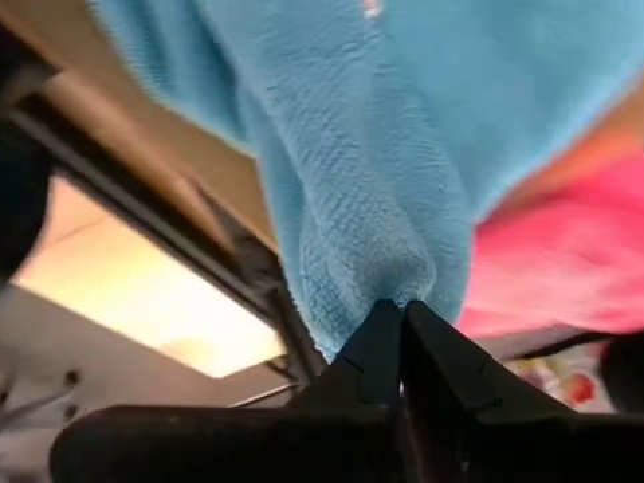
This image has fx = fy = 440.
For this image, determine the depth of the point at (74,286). Somewhere near 33.4cm.
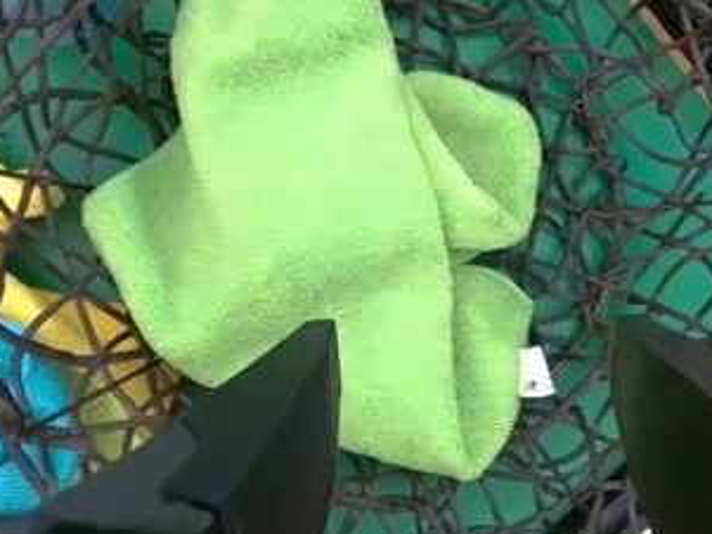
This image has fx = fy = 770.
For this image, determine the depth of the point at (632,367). Somewhere near 9.6cm.
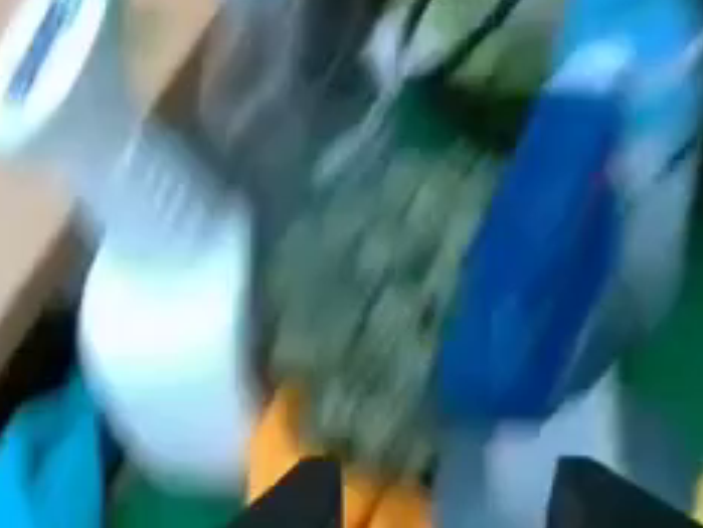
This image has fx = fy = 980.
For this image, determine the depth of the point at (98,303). Somewhere near 41.9cm.
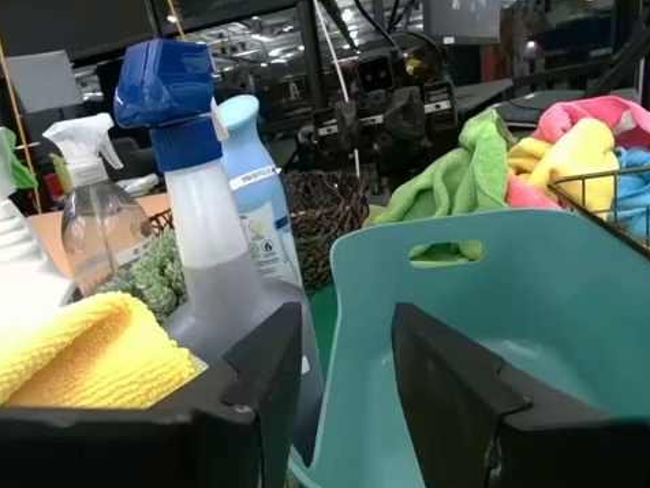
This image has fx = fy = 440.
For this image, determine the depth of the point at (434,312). Somewhere near 39.3cm.
